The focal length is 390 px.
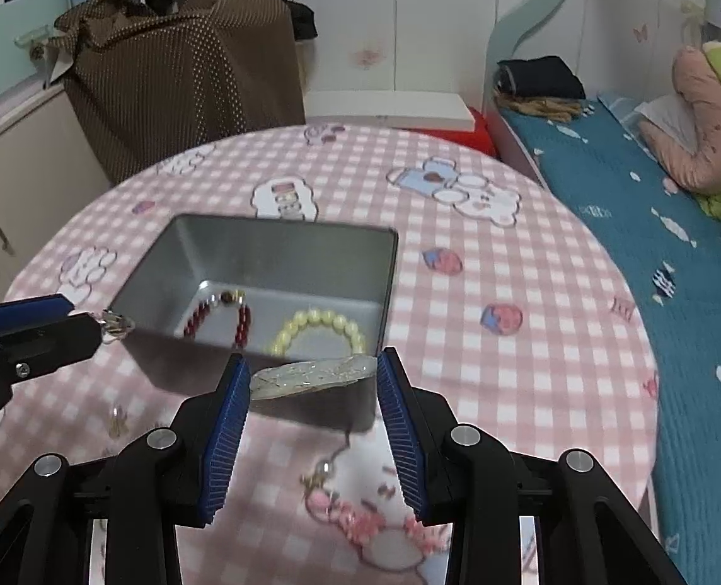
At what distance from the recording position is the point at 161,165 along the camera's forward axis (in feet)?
1.37

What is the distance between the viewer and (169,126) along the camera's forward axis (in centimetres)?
82.4

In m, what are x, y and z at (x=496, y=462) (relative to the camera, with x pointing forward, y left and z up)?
(0.073, -0.029, -0.035)

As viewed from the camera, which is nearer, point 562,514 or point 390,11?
point 562,514

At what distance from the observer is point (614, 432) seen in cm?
19.6

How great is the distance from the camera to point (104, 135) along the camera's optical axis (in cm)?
84.7

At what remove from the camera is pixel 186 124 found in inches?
31.77

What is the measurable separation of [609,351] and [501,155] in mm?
1244

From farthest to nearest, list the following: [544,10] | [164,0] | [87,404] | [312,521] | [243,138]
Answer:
[544,10], [164,0], [243,138], [87,404], [312,521]

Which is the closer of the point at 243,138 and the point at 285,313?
the point at 285,313

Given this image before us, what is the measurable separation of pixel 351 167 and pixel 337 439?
28.7 centimetres

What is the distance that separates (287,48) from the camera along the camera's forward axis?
0.99 m

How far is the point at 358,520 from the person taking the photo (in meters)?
0.17

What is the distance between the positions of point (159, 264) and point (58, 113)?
90.8 centimetres

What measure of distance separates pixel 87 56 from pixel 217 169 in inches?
28.85

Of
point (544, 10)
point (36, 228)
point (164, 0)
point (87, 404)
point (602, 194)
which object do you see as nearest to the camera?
point (87, 404)

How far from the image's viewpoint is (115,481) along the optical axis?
0.06 meters

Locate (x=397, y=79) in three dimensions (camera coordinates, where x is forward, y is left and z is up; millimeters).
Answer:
(1434, -177, 869)

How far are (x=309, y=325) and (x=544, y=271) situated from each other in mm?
192

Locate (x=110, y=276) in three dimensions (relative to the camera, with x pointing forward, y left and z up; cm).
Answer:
(28.8, 21.5, 1.2)

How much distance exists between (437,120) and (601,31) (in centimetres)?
92.0

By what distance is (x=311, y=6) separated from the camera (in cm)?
120.2

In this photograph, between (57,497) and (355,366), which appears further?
(355,366)
